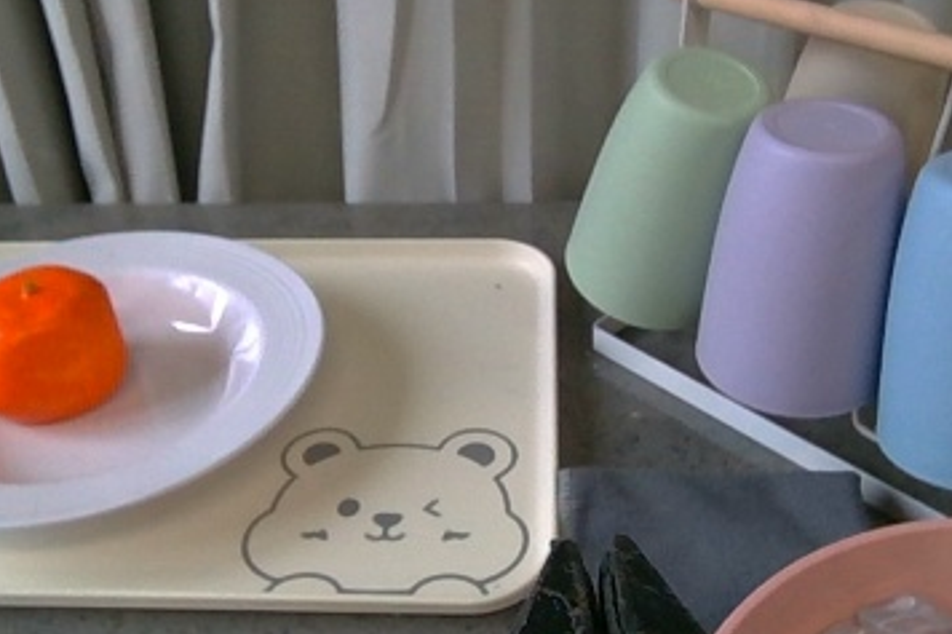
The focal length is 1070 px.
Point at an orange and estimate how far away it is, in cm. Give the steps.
Position in the image: (41, 351)
Edge pixels: (15, 274), (63, 419)
Apparent size = √((63 - 15)² + (419 - 274)²) = 153 px
Actual size ≈ 6.9 cm
Distance from the camera = focal length × actual size / apparent size = 1070 × 6.9 / 153 = 48.3 cm
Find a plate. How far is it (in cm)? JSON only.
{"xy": [220, 319], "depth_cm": 54.8}
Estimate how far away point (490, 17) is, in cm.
61.2
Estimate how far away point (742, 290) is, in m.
0.397
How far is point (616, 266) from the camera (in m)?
0.456
